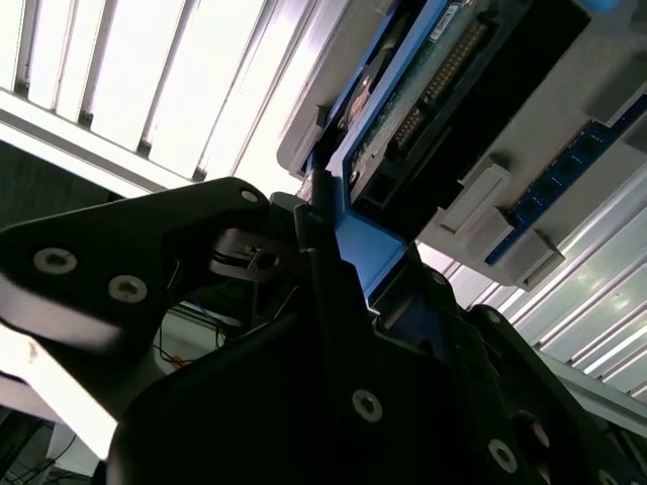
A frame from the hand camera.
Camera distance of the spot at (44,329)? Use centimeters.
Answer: 6.3 cm
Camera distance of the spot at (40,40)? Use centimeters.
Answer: 23.1 cm
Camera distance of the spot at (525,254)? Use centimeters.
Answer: 28.3 cm
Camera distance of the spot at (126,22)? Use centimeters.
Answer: 22.5 cm
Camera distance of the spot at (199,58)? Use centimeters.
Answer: 23.4 cm
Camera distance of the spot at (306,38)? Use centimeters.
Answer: 22.7 cm
